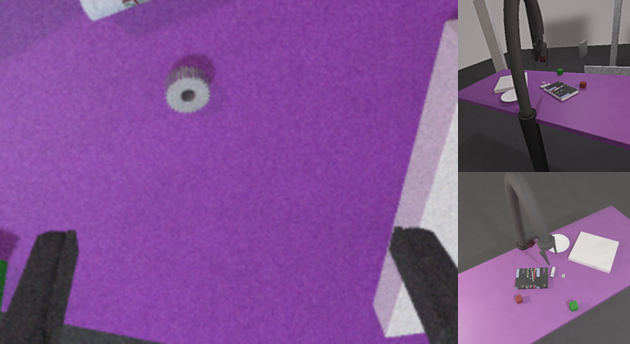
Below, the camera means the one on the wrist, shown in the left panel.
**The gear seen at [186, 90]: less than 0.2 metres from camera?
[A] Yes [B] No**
B

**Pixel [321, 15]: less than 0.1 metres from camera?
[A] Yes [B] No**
B

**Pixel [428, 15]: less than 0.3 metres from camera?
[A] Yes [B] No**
A

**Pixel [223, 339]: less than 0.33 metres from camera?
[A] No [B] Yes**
A

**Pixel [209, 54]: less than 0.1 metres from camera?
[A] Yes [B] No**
B

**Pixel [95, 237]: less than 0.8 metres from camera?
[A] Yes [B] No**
A

